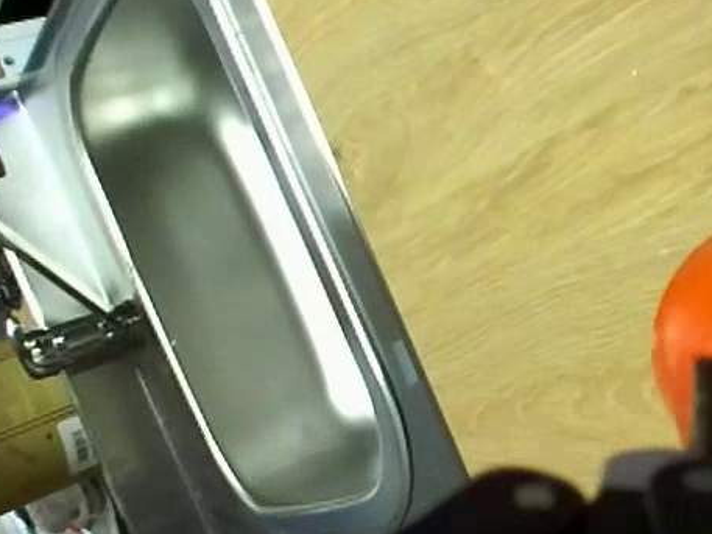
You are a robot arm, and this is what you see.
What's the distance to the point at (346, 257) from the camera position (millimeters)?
720 millimeters
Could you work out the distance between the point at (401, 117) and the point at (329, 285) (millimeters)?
185 millimeters
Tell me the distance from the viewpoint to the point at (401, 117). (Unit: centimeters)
59.8 centimeters
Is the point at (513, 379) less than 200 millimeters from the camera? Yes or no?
No
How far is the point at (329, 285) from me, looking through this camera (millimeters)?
755 millimeters
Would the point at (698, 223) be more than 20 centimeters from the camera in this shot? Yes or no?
Yes
